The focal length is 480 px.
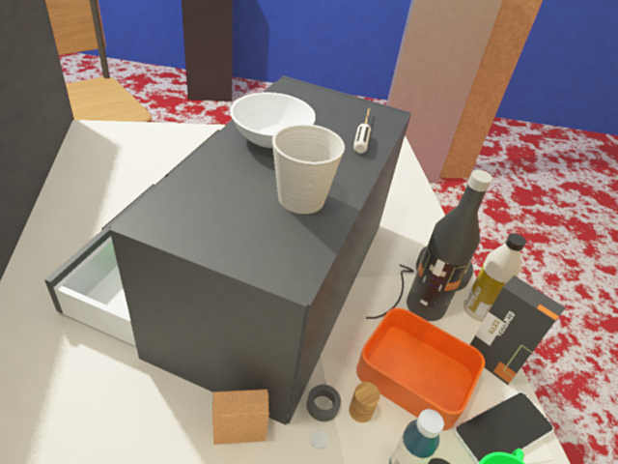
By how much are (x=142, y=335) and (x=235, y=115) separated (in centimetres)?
35.9

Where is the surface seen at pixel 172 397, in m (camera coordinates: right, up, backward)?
(-0.205, -0.249, -0.720)

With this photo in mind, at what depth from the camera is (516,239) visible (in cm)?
79.2

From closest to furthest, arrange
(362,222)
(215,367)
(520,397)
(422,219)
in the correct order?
(215,367) → (362,222) → (520,397) → (422,219)

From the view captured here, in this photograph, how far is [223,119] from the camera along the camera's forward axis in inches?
110.81

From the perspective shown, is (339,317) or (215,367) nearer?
(215,367)

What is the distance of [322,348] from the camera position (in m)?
0.79

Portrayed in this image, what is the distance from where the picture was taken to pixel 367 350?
2.608 ft

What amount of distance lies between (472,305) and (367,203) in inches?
13.13

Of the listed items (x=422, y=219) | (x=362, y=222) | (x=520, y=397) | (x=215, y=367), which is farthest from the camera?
(x=422, y=219)

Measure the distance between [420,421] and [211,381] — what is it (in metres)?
0.31

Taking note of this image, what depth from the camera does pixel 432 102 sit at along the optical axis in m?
2.23

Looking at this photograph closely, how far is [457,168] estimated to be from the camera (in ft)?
8.48

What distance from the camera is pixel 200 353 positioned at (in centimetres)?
67.4

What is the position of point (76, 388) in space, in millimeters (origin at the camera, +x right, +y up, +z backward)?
(-346, -232, -715)

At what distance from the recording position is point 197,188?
2.136ft

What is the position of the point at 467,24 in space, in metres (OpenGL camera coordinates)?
(0.662, 0.863, -2.000)

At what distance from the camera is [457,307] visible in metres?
0.91

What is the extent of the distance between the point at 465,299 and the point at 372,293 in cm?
17.7

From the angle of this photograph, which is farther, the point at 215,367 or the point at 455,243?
the point at 455,243

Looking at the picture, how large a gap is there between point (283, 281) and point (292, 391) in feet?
0.61

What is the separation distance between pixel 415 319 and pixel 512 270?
7.12 inches

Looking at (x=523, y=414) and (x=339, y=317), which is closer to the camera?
(x=523, y=414)
